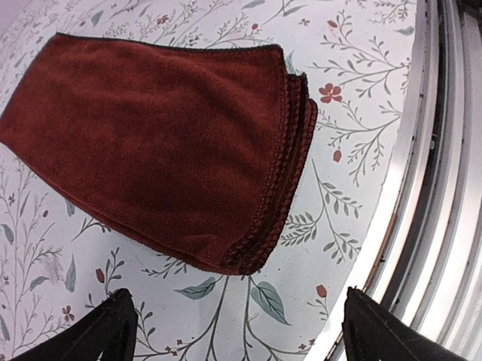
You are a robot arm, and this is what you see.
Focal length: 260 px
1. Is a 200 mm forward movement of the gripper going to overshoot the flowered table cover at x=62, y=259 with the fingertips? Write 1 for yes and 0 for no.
1
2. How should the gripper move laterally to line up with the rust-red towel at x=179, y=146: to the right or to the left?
left
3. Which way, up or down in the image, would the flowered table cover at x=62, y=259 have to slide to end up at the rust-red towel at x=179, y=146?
up
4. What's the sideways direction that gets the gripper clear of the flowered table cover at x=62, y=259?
right
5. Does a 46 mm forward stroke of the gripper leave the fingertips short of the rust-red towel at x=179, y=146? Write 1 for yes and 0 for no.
1
